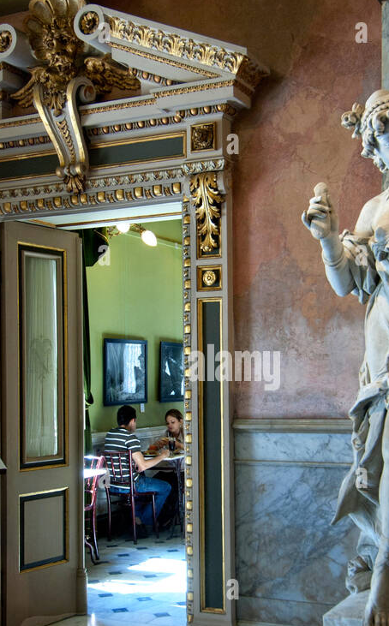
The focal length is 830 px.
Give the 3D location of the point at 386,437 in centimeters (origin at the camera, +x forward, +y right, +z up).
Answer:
(299, 71, -45)

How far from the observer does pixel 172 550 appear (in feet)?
26.4

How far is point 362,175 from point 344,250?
3.50 feet

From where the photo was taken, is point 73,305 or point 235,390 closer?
point 235,390

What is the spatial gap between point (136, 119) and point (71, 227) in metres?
1.16

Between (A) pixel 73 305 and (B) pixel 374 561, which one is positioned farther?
(A) pixel 73 305

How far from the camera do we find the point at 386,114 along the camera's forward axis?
3.24 meters

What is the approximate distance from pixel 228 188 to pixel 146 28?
3.26 feet

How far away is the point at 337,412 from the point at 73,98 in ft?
7.94

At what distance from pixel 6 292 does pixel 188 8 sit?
206cm

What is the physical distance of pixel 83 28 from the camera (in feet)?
16.6

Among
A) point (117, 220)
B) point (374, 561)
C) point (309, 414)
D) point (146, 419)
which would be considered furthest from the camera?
point (146, 419)

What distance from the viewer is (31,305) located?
18.8ft

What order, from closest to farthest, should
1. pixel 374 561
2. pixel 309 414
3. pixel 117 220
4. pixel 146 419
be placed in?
pixel 374 561, pixel 309 414, pixel 117 220, pixel 146 419

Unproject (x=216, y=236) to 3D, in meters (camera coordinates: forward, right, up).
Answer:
(4.66, 0.12, 0.41)

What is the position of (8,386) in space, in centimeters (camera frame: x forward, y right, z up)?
(545, -121, -49)

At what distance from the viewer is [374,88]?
4401 mm

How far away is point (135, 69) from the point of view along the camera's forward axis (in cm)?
492

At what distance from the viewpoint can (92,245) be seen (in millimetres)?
7475

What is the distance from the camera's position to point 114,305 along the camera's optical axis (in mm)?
10157

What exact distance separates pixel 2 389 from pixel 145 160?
1744mm

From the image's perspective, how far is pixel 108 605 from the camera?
594 cm

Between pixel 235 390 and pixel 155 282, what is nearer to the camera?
pixel 235 390
